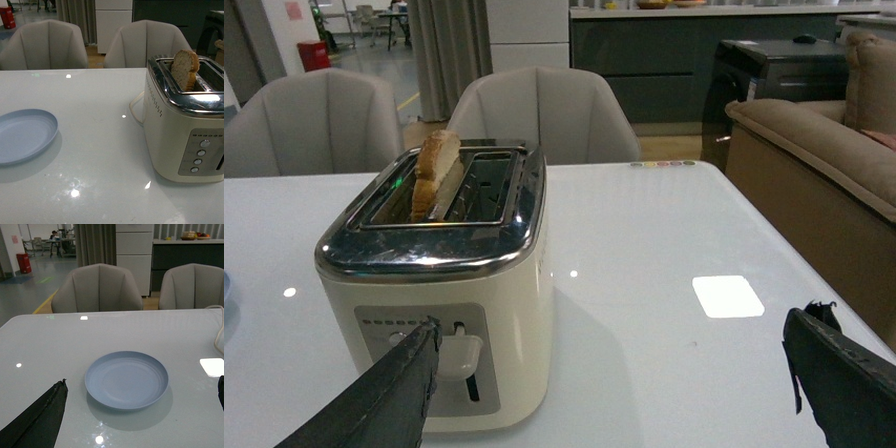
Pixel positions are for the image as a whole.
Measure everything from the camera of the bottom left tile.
How far away from the viewer does the plate at pixel (x=126, y=379) sit?
a) 10 cm
b) 47 cm
c) 17 cm
d) 28 cm
b
How far away from the viewer does the surface at (x=128, y=369) sit?
a) 50 cm
b) 110 cm
a
How far away from the viewer does the surface at (x=201, y=329) sit?
a) 36 cm
b) 69 cm
b
How far away from the viewer does the surface at (x=192, y=279) sit?
a) 102 cm
b) 56 cm
a
